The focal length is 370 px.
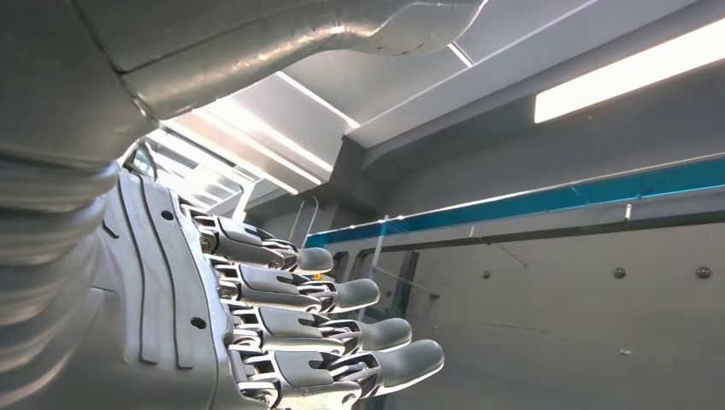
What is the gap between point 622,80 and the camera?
64.89 inches

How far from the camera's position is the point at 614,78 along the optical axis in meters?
1.673

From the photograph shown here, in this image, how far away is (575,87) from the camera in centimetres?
180.5
